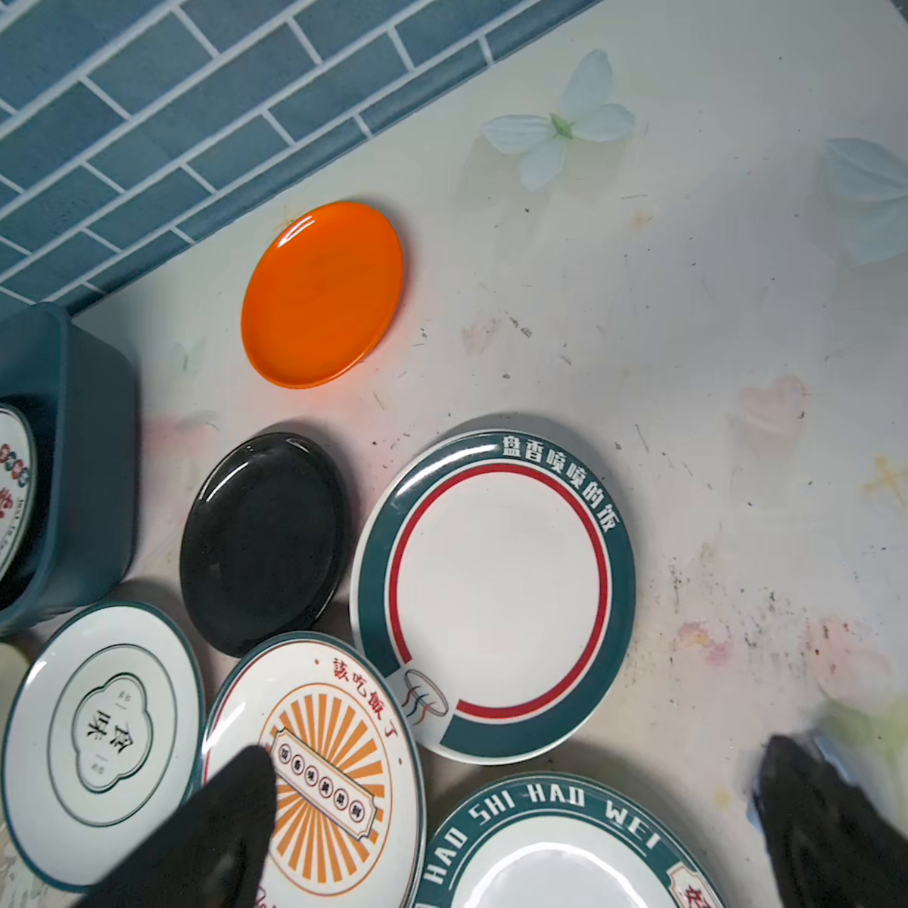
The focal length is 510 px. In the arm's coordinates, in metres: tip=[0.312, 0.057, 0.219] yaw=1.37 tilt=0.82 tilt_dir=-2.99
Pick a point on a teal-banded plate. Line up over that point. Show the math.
Teal-banded plate: pixel (493, 597)
Where the gripper would land: (636, 680)
Error right in the picture ~ -0.082 m
Error up in the picture ~ 0.043 m
Picture right, in the arm's axes = (cos(yaw), sin(yaw)) = (cos(1.37), sin(1.37)) = (0.199, 0.980)
Picture up, in the arm's axes = (-sin(yaw), cos(yaw)) = (-0.980, 0.199)
Move = error right * picture right + error up * picture up = -0.082 * (0.199, 0.980) + 0.043 * (-0.980, 0.199) = (-0.058, -0.072) m
Target = tip + move = (0.312, 0.057) + (-0.058, -0.072) = (0.254, -0.015) m
Length of the move = sqrt((-0.058)**2 + (-0.072)**2) = 0.092 m
Lined up before moving (within 0.02 m)? 0.092 >= 0.02, so no
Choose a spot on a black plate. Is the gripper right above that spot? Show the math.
Black plate: pixel (266, 531)
Where the gripper would land: (636, 680)
Error right in the picture ~ -0.262 m
Error up in the picture ~ 0.094 m
Picture right, in the arm's axes = (cos(yaw), sin(yaw)) = (cos(1.37), sin(1.37)) = (0.199, 0.980)
Picture up, in the arm's axes = (-sin(yaw), cos(yaw)) = (-0.980, 0.199)
Move = error right * picture right + error up * picture up = -0.262 * (0.199, 0.980) + 0.094 * (-0.980, 0.199) = (-0.144, -0.238) m
Target = tip + move = (0.312, 0.057) + (-0.144, -0.238) = (0.168, -0.181) m
Length of the move = sqrt((-0.144)**2 + (-0.238)**2) = 0.278 m
Lined up (within 0.02 m)? 0.278 >= 0.02, so no
